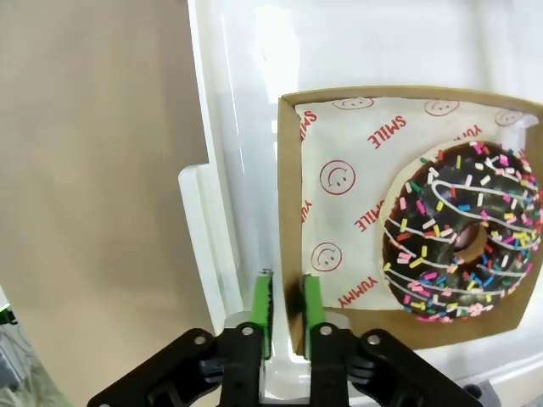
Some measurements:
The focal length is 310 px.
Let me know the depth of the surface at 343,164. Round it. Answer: 0.15 metres
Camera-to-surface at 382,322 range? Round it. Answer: 0.16 metres
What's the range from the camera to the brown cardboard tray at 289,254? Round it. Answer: 0.15 metres
